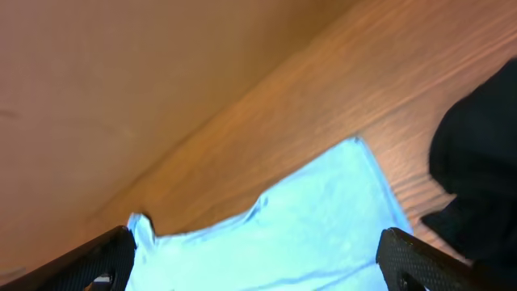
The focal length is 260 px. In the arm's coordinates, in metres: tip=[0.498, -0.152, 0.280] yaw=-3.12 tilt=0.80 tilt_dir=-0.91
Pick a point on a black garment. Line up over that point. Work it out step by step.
Black garment: pixel (472, 154)
Going straight down, the gripper lands at: (373, 206)
Gap right in the picture ≈ 0.106 m
Gap up in the picture ≈ 0.059 m
Picture right, in the arm's axes = (cos(yaw), sin(yaw)) = (cos(-3.12), sin(-3.12)) = (-1.000, -0.022)
Picture up, in the arm's axes = (-sin(yaw), cos(yaw)) = (0.022, -1.000)
Move = gap right · picture right + gap up · picture up = 0.106 · (-1.000, -0.022) + 0.059 · (0.022, -1.000) = (-0.105, -0.061) m
Goal = tip + move = (0.498, -0.152) + (-0.105, -0.061) = (0.393, -0.213) m
Distance to move = √((-0.105)² + (-0.061)²) = 0.121 m
Lined up to begin with (within 0.02 m)? 0.121 ≥ 0.02, so no
